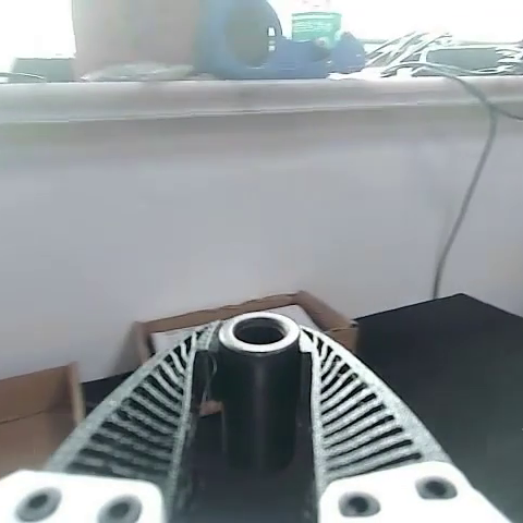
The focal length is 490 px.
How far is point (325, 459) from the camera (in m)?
0.088
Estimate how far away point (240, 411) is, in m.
0.123
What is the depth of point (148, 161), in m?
0.446
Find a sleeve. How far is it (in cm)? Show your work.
Position in the image: (259, 403)
Endpoints: (251, 469), (257, 312)
Size in the image = √((257 - 251)² + (469 - 312)²) = 157 px
Physical size ≈ 4.0 cm
Distance from the camera = focal length × physical size / size in the image = 490 × 4.0 / 157 = 12.5 cm
